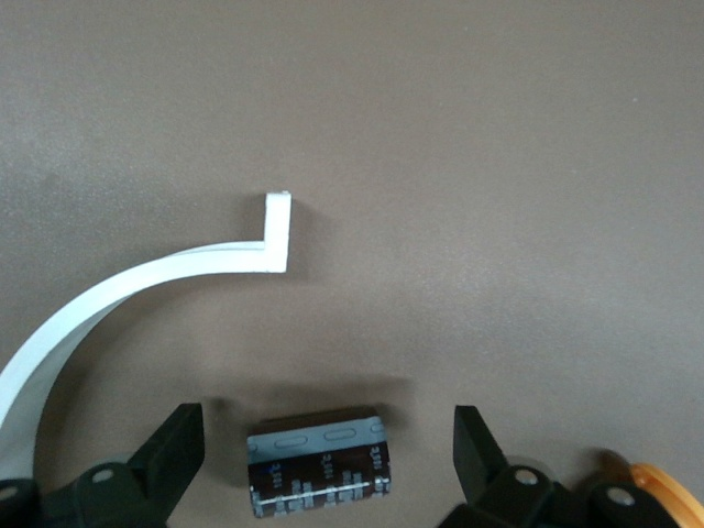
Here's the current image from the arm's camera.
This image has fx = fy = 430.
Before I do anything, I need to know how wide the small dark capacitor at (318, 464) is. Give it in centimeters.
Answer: 2.9cm.
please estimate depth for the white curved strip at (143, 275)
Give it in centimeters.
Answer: 12.7cm.
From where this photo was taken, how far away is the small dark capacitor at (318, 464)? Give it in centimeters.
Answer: 13.5cm.
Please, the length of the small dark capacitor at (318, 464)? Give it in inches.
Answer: 1.8in.
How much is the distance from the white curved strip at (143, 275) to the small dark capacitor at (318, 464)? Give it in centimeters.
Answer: 8.0cm.
